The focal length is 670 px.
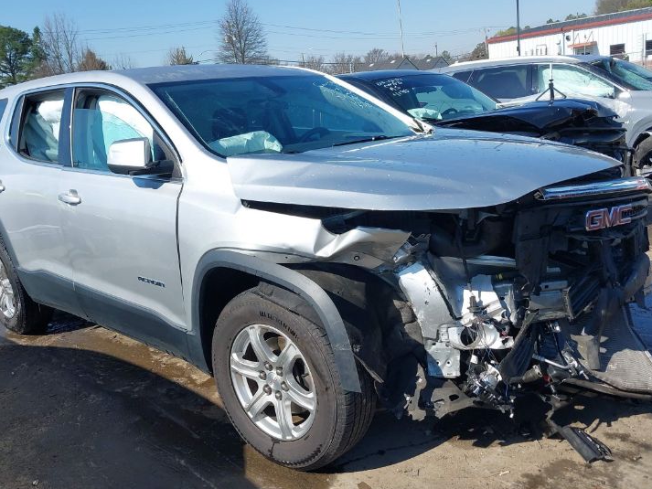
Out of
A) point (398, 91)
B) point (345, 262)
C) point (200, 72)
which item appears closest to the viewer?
point (345, 262)

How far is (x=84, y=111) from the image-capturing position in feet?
13.7

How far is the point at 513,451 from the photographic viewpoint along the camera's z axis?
322 cm

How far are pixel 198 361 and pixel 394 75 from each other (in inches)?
209

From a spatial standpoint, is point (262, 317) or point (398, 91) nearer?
point (262, 317)

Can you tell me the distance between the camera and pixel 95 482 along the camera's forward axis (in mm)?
3234

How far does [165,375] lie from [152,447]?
960 millimetres

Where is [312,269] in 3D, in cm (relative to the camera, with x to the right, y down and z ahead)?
(-6, 11, 290)

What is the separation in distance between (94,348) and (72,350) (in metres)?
0.17

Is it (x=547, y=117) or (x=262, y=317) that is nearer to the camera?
(x=262, y=317)

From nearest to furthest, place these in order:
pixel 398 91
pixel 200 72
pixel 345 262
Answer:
pixel 345 262, pixel 200 72, pixel 398 91

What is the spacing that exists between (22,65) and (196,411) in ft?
201

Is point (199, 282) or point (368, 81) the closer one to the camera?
point (199, 282)

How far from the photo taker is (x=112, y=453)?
3487 millimetres

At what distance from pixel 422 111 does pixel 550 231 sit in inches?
181

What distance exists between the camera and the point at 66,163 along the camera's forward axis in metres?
4.27

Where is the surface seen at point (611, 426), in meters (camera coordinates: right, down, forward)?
(1.44, 0.92, 3.37)

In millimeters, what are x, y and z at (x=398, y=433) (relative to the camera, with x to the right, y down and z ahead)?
(378, 991, 3469)

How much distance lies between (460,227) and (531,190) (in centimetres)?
34

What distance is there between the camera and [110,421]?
3.84 m

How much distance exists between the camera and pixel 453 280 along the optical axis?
2.85 m

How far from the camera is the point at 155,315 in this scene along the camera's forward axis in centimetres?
369

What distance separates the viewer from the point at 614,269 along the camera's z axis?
3262mm
